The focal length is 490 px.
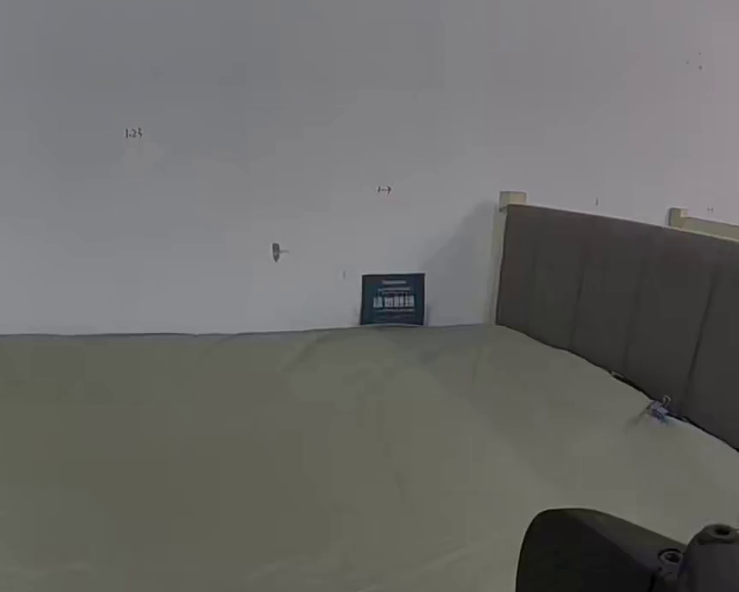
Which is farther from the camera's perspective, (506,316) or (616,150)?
(616,150)

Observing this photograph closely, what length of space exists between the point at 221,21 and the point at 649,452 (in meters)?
1.173

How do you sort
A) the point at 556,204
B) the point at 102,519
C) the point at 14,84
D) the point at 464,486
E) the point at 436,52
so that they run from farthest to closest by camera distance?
1. the point at 556,204
2. the point at 436,52
3. the point at 14,84
4. the point at 464,486
5. the point at 102,519

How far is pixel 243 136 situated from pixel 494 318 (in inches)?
31.41

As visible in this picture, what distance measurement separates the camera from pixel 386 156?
118.5 cm

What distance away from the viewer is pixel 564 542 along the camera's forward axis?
0.083m

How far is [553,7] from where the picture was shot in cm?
126.4

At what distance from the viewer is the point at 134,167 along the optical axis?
3.213 feet

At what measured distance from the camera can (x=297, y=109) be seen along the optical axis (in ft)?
3.545

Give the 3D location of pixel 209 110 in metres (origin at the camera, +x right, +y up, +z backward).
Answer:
(-0.351, 0.425, -1.010)

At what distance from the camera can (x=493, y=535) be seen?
47.8 centimetres

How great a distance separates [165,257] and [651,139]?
1616 millimetres

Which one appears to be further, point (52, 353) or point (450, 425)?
point (52, 353)

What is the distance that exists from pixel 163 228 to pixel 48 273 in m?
0.303

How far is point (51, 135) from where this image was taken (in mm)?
891

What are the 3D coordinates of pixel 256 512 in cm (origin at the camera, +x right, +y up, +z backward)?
(-11.2, -23.5, -48.2)

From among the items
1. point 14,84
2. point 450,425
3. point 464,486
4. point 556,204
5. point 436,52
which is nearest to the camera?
point 464,486

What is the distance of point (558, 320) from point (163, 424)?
0.811 m

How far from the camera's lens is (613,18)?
1.352 meters

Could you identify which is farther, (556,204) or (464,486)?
(556,204)

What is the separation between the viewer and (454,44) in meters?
1.182

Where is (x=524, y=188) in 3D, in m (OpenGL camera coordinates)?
(0.454, 0.297, -1.348)

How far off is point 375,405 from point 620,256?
0.534m
